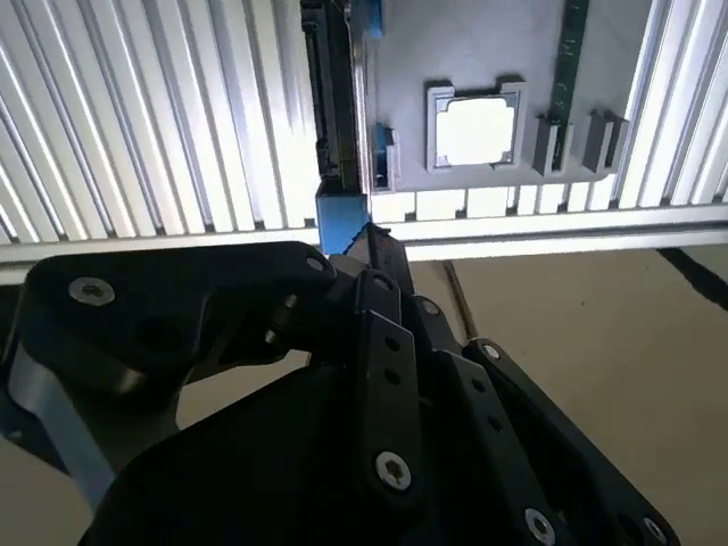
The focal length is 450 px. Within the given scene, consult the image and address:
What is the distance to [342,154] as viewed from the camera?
6.69 inches

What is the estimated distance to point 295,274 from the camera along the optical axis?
0.104 metres

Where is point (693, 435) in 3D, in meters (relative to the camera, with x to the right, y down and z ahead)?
(1.165, 0.578, 1.566)

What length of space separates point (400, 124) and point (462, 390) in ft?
0.816

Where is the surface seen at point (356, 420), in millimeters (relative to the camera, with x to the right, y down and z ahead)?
(-1, 24, 72)

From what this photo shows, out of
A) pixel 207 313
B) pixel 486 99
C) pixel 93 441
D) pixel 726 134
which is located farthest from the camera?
pixel 726 134

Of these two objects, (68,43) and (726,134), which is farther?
(726,134)

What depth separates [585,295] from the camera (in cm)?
128.5

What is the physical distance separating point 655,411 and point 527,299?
26.96 inches

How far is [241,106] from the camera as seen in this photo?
30.7 cm

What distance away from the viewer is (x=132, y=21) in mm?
278

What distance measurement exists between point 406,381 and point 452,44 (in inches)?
10.10

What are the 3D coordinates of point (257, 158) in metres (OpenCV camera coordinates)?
(-0.076, -0.081, 0.327)

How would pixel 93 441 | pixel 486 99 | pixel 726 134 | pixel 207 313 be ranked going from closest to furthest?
pixel 93 441 < pixel 207 313 < pixel 486 99 < pixel 726 134

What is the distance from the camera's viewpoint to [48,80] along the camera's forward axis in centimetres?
30.0

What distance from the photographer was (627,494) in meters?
0.086

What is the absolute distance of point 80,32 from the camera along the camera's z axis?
0.926ft

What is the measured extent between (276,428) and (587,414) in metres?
1.727

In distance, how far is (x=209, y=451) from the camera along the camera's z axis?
64mm

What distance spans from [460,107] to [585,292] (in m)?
1.158

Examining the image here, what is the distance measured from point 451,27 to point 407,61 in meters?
0.032

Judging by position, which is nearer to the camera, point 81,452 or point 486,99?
point 81,452
